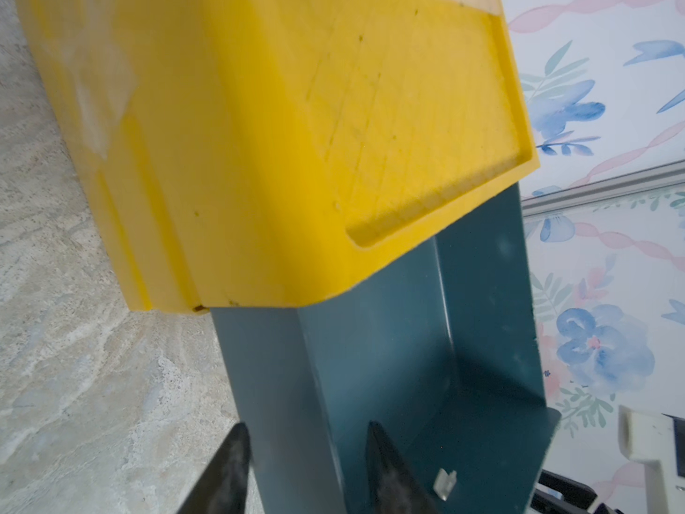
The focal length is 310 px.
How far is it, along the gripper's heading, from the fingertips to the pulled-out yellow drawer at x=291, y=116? about 0.2 in
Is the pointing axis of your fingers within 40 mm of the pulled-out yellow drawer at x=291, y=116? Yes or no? no
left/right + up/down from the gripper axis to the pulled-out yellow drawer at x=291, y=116 left by 0.1 in / up by 3.3 in
